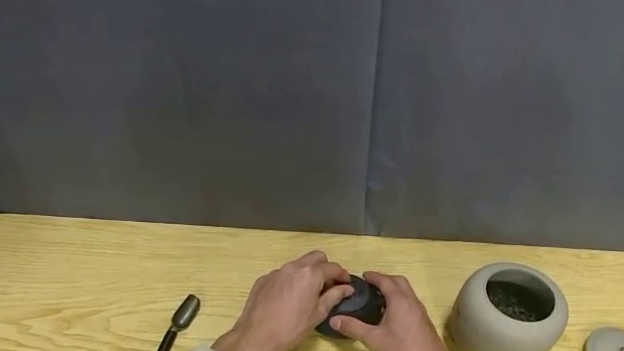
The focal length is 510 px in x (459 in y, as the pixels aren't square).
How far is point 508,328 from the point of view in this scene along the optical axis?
47.7 centimetres

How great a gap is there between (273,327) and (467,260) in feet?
1.033

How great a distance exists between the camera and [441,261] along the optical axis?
0.655 metres

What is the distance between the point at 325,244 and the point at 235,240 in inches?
4.87

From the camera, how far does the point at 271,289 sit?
49.0 centimetres

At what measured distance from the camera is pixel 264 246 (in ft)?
2.329

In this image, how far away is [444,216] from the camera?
0.665m

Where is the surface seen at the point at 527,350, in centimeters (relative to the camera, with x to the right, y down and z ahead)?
(22.5, 20.2, 49.0)

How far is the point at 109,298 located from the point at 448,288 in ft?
1.346

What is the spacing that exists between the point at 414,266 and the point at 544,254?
0.620 ft

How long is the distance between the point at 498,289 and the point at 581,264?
181 mm

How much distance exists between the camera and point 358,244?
0.697m

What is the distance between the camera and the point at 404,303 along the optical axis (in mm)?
504

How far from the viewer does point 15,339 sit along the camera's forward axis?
0.574 metres

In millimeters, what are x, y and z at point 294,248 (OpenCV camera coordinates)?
(-25, 113, 710)

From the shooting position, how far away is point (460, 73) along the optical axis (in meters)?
0.526

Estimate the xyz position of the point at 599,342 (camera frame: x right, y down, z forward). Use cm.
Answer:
(34.1, 21.7, 54.6)
